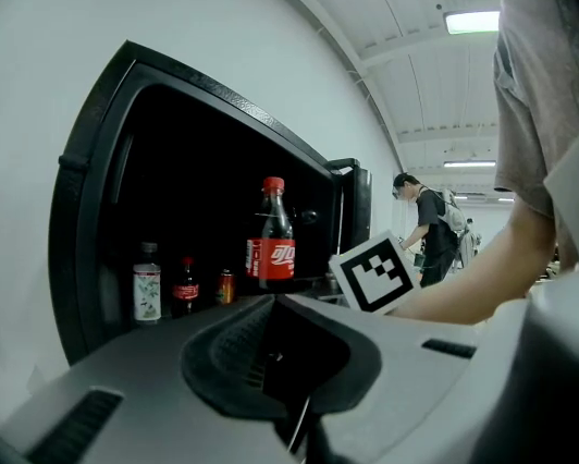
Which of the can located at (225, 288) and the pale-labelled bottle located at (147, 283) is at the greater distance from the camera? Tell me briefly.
The can sits farther back.
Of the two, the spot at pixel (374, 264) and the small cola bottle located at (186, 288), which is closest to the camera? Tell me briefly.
Going with the spot at pixel (374, 264).
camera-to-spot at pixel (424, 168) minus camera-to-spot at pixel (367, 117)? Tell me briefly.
Depth difference is 163.4 cm.
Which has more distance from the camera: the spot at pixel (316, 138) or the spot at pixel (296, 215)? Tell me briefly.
The farther one is the spot at pixel (316, 138).
